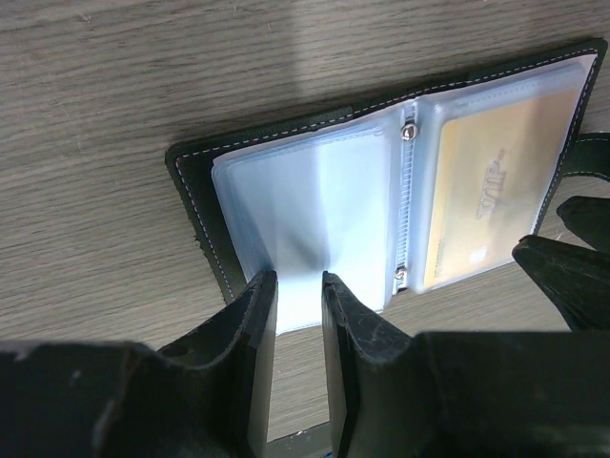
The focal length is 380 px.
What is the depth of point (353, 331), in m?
0.084
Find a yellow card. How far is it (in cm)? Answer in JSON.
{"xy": [498, 153], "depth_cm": 14.0}
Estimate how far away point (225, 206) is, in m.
0.121
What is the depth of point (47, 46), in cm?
8.9
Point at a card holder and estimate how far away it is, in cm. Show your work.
Position in the image: (414, 188)
Edges: (202, 246), (564, 155)
Apparent span = sqrt((564 - 202)^2 + (246 - 155)^2) = 373 px
Actual span: about 15.2 cm
Distance = focal length * actual span / apparent span = 380 * 15.2 / 373 = 15.5 cm
